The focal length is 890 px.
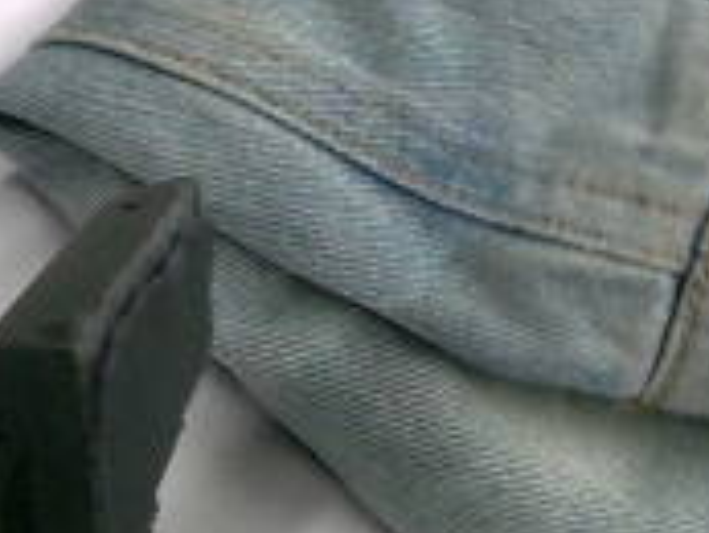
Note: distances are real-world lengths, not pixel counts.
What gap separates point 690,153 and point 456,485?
6.3 centimetres

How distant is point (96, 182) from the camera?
142 millimetres

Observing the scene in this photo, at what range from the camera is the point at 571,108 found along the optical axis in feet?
0.454

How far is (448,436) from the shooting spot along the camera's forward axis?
0.134 m

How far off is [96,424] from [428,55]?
0.088 metres

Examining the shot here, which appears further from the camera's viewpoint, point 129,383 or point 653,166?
point 653,166

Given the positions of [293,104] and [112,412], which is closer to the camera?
[112,412]

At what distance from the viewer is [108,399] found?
0.233 ft

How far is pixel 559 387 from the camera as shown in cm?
13.9

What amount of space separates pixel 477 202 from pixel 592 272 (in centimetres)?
2.0

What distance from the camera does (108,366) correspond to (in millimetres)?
71

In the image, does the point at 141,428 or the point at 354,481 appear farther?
the point at 354,481

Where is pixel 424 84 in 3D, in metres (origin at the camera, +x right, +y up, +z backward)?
(0.011, 0.028, -0.136)

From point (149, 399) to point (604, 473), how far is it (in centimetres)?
8.3

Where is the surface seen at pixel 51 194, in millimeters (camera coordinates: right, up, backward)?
(-49, 12, -146)

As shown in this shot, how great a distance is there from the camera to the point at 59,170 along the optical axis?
143 mm

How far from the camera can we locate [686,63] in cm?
14.1

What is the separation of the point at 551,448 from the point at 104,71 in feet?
0.292

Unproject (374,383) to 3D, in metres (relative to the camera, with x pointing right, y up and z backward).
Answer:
(0.003, -0.017, -0.135)

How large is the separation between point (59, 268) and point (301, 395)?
0.213 feet

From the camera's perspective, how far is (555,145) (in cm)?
13.6
